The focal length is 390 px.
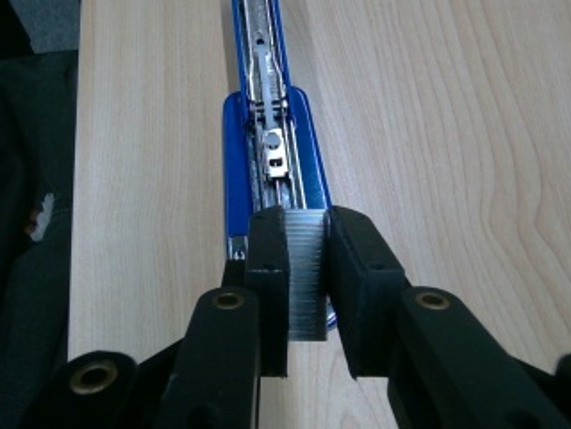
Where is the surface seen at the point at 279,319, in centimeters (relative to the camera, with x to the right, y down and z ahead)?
(-0.1, 2.1, 7.6)

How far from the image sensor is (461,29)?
24.8 cm

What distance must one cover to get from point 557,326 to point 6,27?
21.99 inches

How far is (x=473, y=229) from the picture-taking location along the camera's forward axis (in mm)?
212

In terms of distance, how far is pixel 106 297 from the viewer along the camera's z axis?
7.71 inches

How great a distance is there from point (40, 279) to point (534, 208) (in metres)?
0.30

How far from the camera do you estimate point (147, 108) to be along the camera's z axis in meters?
0.23

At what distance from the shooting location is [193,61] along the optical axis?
236mm

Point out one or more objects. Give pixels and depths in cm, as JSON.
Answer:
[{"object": "stapler", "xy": [279, 152], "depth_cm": 18.8}]

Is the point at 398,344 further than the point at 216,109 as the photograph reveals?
No

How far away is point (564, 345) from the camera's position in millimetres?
196

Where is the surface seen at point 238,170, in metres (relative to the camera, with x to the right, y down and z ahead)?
(-0.025, -0.023, 0.205)

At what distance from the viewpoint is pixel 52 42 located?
978mm

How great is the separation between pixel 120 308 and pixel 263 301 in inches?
5.78

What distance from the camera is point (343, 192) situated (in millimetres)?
216

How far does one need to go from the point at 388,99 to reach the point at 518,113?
0.08 meters

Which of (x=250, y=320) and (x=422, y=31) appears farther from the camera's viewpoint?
(x=422, y=31)

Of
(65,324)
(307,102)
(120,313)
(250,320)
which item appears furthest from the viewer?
(65,324)
